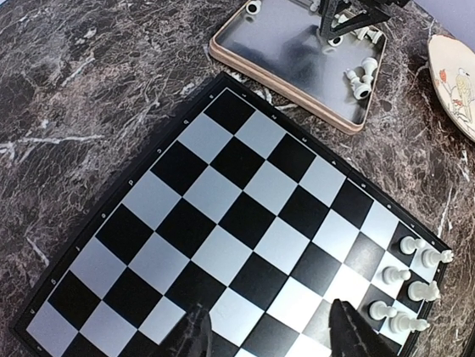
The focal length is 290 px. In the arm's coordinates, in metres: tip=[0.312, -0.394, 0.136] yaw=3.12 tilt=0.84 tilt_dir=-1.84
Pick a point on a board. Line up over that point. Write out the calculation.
Board: at (238, 217)
Going straight down, the gripper lands at: (230, 297)
Error right in the image: about 0.005 m
Error up in the image: about 0.057 m
Image right, in the arm's axes = (cos(yaw), sin(yaw)) = (cos(3.12), sin(3.12)) = (-1.000, 0.022)
Image up, in the arm's axes = (-sin(yaw), cos(yaw)) = (-0.022, -1.000)
Move = error right * image right + error up * image up = 0.005 * (-1.000, 0.022) + 0.057 * (-0.022, -1.000) = (-0.006, -0.057) m
New position = tip + move = (0.312, -0.394) + (-0.006, -0.057) = (0.306, -0.451) m
Distance to move = sqrt((-0.006)^2 + (-0.057)^2) = 0.057 m
Already lined up (within 0.02 m)? 0.057 >= 0.02, so no
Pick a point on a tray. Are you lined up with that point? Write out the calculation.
Tray: at (274, 46)
Going straight down, the gripper lands at: (230, 297)
Error right in the image: about 0.039 m
Error up in the image: about 0.240 m
Image right, in the arm's axes = (cos(yaw), sin(yaw)) = (cos(3.12), sin(3.12)) = (-1.000, 0.022)
Image up, in the arm's axes = (-sin(yaw), cos(yaw)) = (-0.022, -1.000)
Move = error right * image right + error up * image up = 0.039 * (-1.000, 0.022) + 0.240 * (-0.022, -1.000) = (-0.044, -0.239) m
New position = tip + move = (0.312, -0.394) + (-0.044, -0.239) = (0.268, -0.633) m
Distance to move = sqrt((-0.044)^2 + (-0.239)^2) = 0.243 m
Lined up (within 0.02 m)? 0.243 >= 0.02, so no
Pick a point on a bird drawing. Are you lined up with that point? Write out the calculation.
Bird drawing: at (462, 78)
Going straight down, the gripper lands at: (230, 297)
Error right in the image: about 0.335 m
Error up in the image: about 0.265 m
Image right, in the arm's axes = (cos(yaw), sin(yaw)) = (cos(3.12), sin(3.12)) = (-1.000, 0.022)
Image up, in the arm's axes = (-sin(yaw), cos(yaw)) = (-0.022, -1.000)
Move = error right * image right + error up * image up = 0.335 * (-1.000, 0.022) + 0.265 * (-0.022, -1.000) = (-0.341, -0.258) m
New position = tip + move = (0.312, -0.394) + (-0.341, -0.258) = (-0.029, -0.652) m
Distance to move = sqrt((-0.341)^2 + (-0.258)^2) = 0.428 m
Lined up (within 0.02 m)? 0.428 >= 0.02, so no
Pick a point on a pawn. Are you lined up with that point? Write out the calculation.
Pawn: at (379, 310)
Going straight down, the gripper lands at: (230, 297)
Error right in the image: about 0.116 m
Error up in the image: about -0.018 m
Image right, in the arm's axes = (cos(yaw), sin(yaw)) = (cos(3.12), sin(3.12)) = (-1.000, 0.022)
Image up, in the arm's axes = (-sin(yaw), cos(yaw)) = (-0.022, -1.000)
Move = error right * image right + error up * image up = 0.116 * (-1.000, 0.022) + (-0.018) * (-0.022, -1.000) = (-0.116, 0.021) m
New position = tip + move = (0.312, -0.394) + (-0.116, 0.021) = (0.196, -0.373) m
Distance to move = sqrt((-0.116)^2 + 0.021^2) = 0.118 m
Lined up (within 0.02 m)? 0.118 >= 0.02, so no
